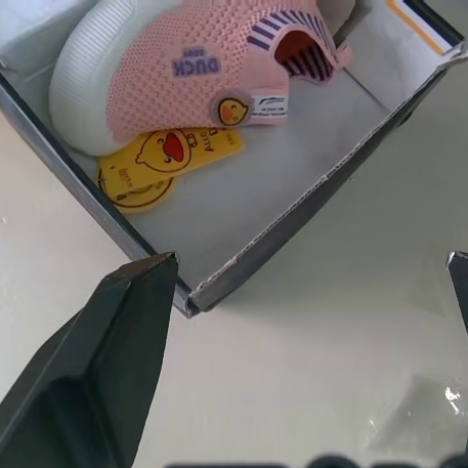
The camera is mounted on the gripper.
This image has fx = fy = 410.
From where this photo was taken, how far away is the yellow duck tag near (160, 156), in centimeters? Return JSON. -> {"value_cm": 22}
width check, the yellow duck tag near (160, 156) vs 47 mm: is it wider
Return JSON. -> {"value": false}
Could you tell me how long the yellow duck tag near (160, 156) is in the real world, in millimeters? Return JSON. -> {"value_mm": 74}
